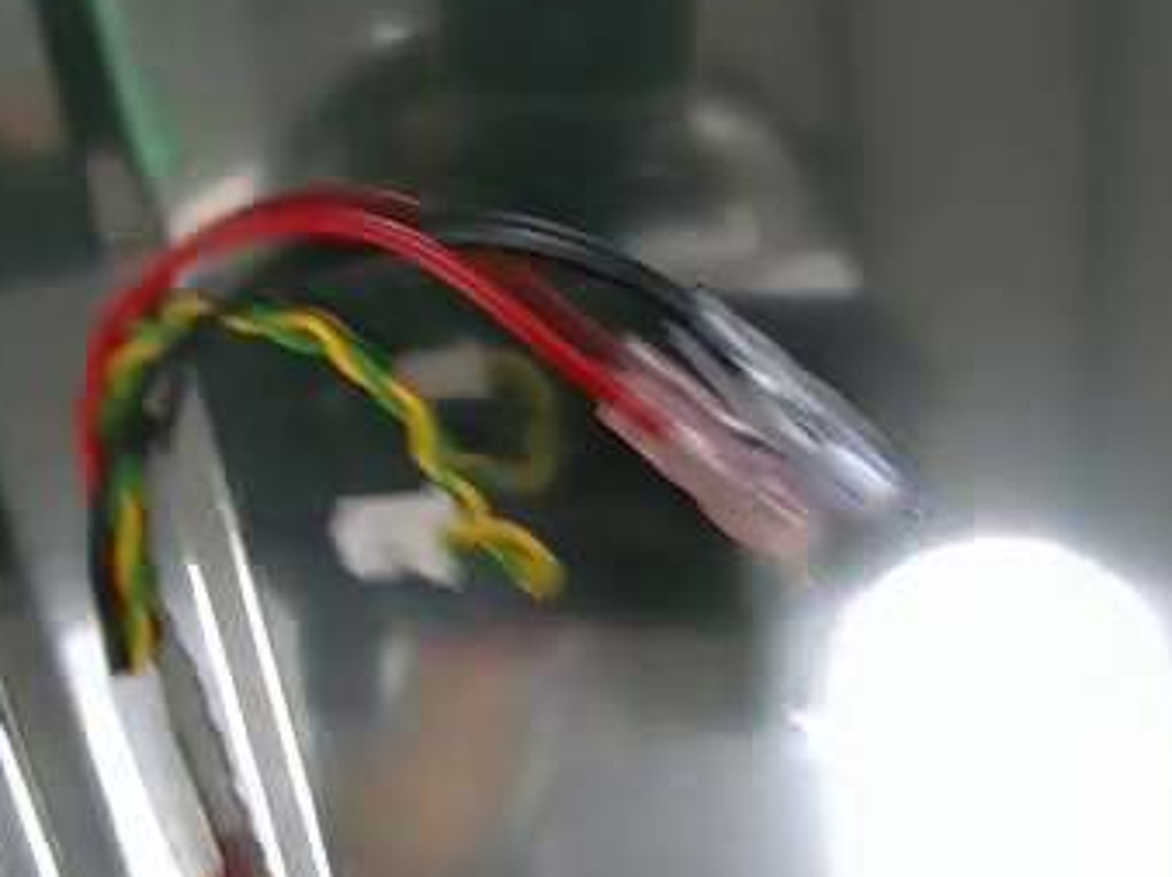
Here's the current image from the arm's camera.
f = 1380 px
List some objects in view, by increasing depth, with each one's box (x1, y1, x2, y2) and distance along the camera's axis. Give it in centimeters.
red and black cable: [80, 187, 635, 496], 11.4 cm
yellow green twisted wire: [104, 295, 565, 669], 12.5 cm

